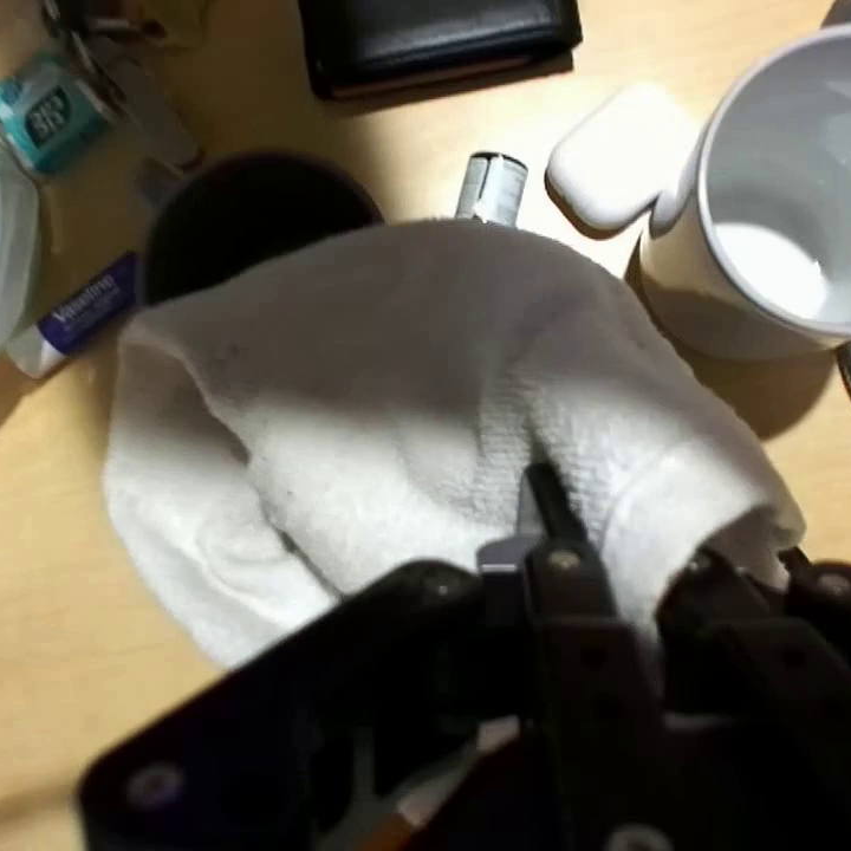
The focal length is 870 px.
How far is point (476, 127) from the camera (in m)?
0.376
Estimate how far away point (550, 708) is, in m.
0.088
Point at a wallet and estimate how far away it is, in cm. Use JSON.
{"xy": [440, 43], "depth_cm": 35.9}
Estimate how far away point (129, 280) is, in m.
0.371
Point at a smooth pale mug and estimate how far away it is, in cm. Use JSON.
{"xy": [835, 202], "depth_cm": 32.7}
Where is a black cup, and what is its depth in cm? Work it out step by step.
Pixel: (251, 214)
Endpoints: (144, 250), (346, 174)
Span in pixels = sqrt((346 - 144)^2 + (250 - 174)^2) = 216 px
Physical span ≈ 7.4 cm
Depth = focal length * physical span / span in pixels = 870 * 7.4 / 216 = 29.8 cm
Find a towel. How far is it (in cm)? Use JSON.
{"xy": [385, 390], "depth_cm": 18.0}
